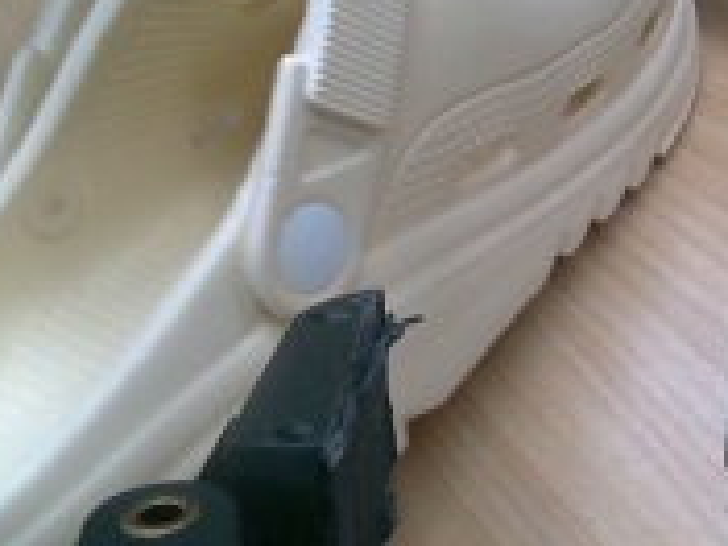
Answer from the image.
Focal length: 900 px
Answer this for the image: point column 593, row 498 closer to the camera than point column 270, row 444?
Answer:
No.
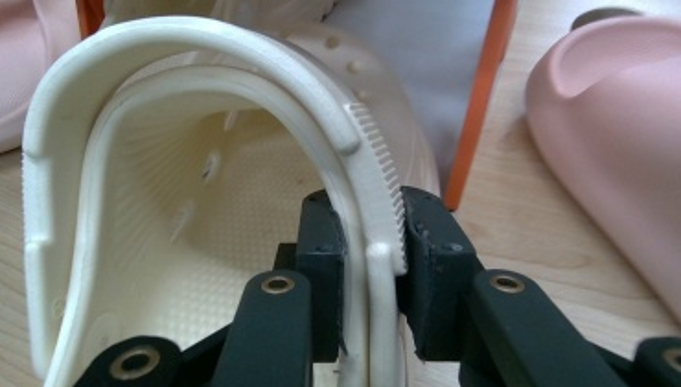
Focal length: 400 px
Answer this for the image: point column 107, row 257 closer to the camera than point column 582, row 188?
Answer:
Yes.
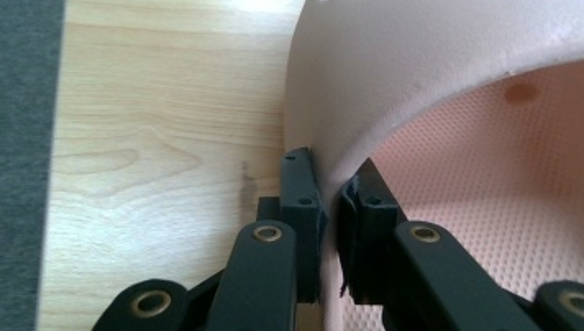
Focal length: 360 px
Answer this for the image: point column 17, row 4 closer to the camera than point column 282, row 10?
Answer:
No.
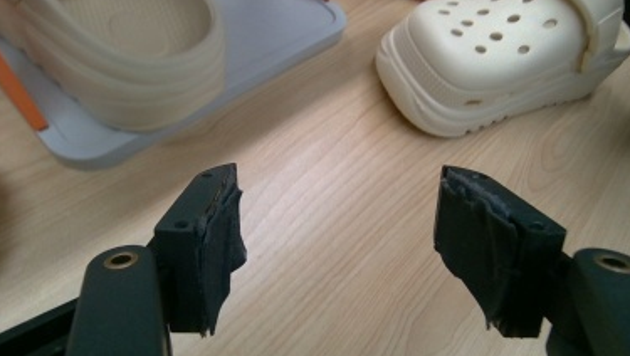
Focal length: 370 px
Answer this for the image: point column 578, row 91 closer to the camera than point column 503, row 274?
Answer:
No.
